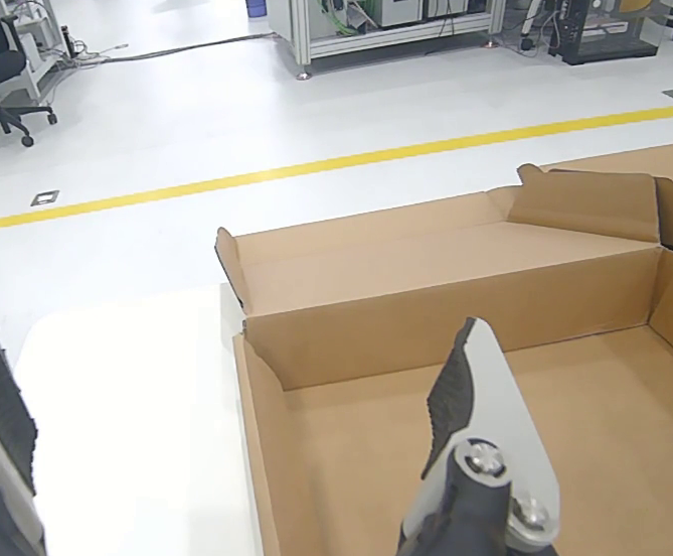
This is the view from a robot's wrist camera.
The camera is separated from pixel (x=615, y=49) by two hundred ninety-eight centimetres.
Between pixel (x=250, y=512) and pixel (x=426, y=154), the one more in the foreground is pixel (x=250, y=512).
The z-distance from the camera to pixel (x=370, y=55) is three hundred twenty-four centimetres.
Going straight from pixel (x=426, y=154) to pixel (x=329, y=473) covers two hundred one centimetres.
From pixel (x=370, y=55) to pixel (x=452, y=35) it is fifty-eight centimetres.
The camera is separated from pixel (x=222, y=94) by two hundred ninety-four centimetres.
